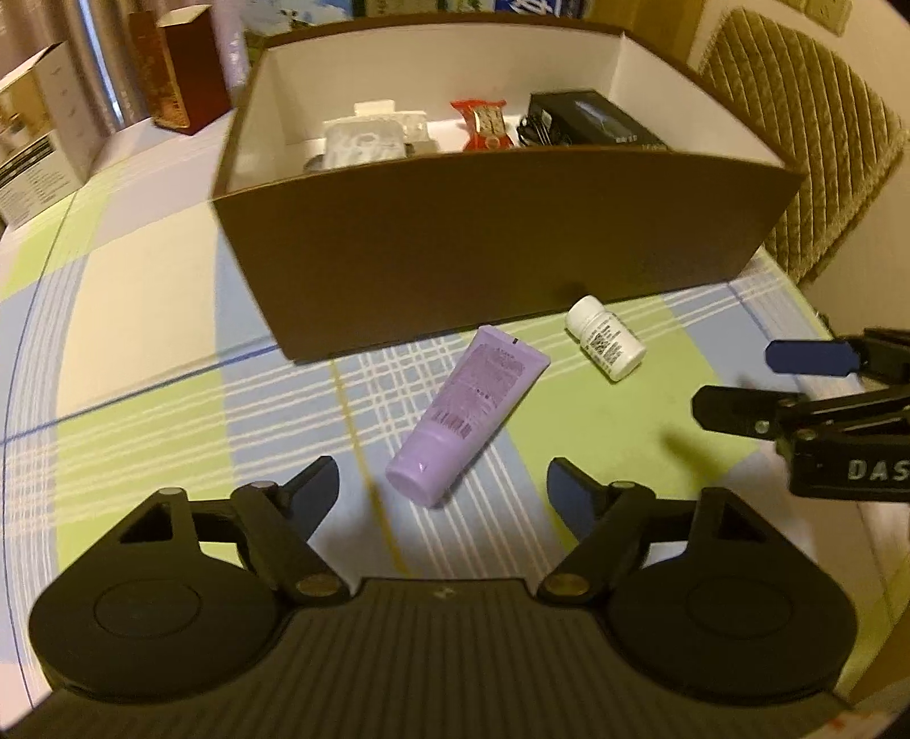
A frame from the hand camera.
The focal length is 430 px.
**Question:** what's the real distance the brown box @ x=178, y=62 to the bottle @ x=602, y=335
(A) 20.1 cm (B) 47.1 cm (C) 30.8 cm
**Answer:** B

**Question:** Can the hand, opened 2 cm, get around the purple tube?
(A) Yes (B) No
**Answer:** B

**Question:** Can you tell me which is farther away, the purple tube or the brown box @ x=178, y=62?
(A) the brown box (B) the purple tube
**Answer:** A

